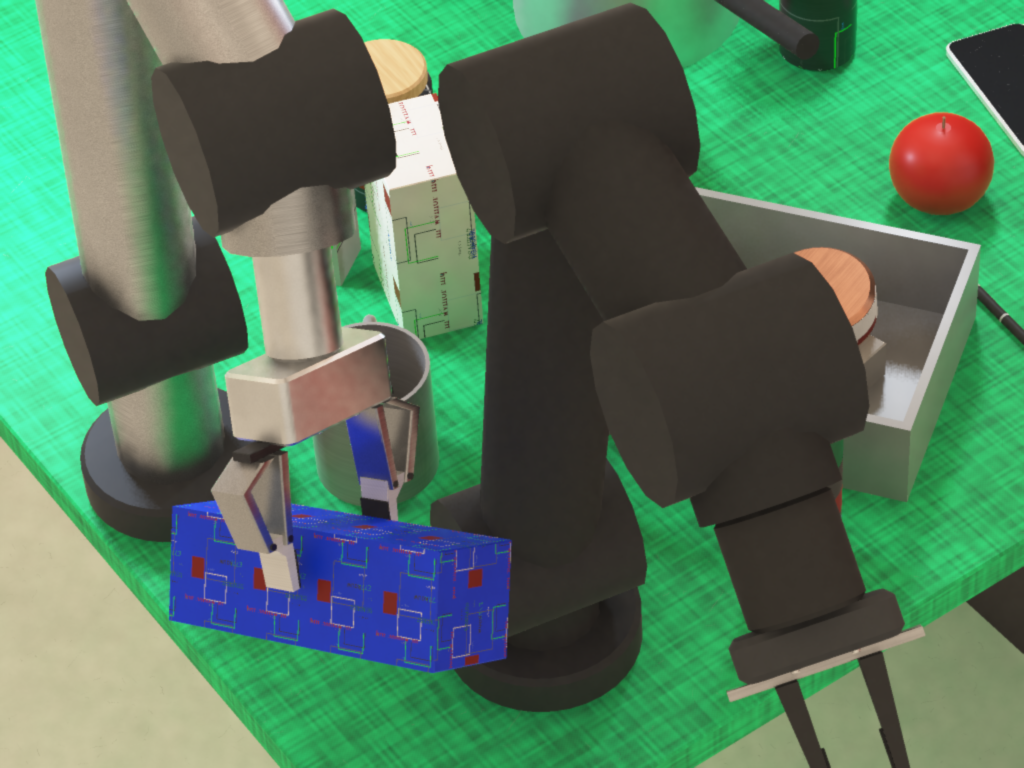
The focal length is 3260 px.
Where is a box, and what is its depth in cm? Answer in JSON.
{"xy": [424, 228], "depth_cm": 241.9}
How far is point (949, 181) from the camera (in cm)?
251.3
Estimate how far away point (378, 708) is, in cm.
224.6
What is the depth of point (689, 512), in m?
2.36
